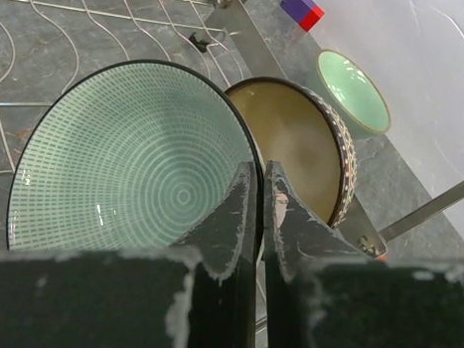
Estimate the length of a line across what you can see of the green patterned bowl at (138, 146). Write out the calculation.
True span ≈ 9.1 cm
Edge pixels: (22, 155), (257, 155)
Apparent span = 257 − 22 = 235 px
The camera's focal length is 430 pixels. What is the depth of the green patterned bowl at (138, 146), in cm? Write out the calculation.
Depth = focal length × true span / apparent span = 430 × 9.1 / 235 = 16.7 cm
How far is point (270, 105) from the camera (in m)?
0.27
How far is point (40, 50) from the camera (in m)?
0.32
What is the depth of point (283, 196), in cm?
10.8
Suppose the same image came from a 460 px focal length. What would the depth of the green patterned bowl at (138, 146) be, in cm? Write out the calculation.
Depth = focal length × true span / apparent span = 460 × 9.1 / 235 = 17.8 cm
